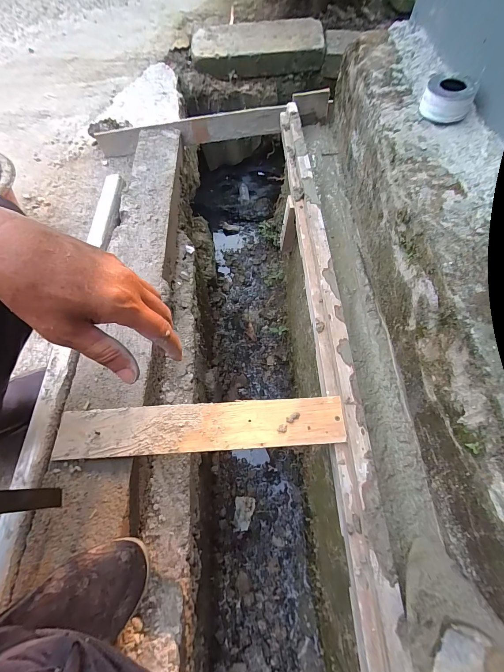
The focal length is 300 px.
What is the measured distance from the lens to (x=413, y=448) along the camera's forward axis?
469mm

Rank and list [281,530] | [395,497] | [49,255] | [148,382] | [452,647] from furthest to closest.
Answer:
[281,530]
[148,382]
[395,497]
[452,647]
[49,255]

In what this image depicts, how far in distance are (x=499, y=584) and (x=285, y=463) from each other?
0.661 m

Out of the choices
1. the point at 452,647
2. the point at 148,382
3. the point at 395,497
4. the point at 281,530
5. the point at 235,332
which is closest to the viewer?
the point at 452,647

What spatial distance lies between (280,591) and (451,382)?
75.4cm

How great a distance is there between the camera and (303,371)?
0.872 meters

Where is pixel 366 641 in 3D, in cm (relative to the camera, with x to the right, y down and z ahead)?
(13.9, 36.8, 36.0)

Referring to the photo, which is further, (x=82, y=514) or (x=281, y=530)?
(x=281, y=530)

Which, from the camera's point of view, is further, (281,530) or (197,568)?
(281,530)

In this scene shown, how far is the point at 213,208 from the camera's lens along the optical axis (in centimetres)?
157.0

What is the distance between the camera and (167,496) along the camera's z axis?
1.789 feet

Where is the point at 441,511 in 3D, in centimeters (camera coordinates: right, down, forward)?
(26.2, 24.3, 41.3)

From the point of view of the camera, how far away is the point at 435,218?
45.8cm

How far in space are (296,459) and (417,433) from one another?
0.537m

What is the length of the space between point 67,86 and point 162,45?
524 mm

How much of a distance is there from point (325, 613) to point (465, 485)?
1.697ft

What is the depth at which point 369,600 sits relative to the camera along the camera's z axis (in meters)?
0.381

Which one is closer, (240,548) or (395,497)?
(395,497)

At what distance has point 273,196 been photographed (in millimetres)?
1583

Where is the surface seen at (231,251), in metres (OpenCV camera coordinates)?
(-0.100, -0.403, 1.417)

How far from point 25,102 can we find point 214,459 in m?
1.454

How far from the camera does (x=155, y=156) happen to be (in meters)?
0.850

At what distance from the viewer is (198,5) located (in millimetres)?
1598
